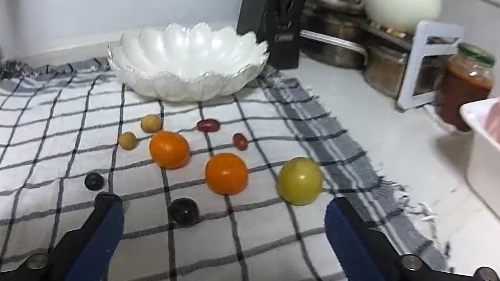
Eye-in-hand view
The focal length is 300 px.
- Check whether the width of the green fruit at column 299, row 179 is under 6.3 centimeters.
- Yes
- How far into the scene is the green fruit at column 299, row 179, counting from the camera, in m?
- 0.287 meters from the camera.
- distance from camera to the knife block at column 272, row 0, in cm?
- Roughly 53.6 centimeters.
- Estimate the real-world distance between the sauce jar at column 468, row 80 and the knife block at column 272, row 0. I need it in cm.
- Close to 39.0 centimeters.
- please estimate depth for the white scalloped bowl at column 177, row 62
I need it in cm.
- That's 60.6 centimeters.
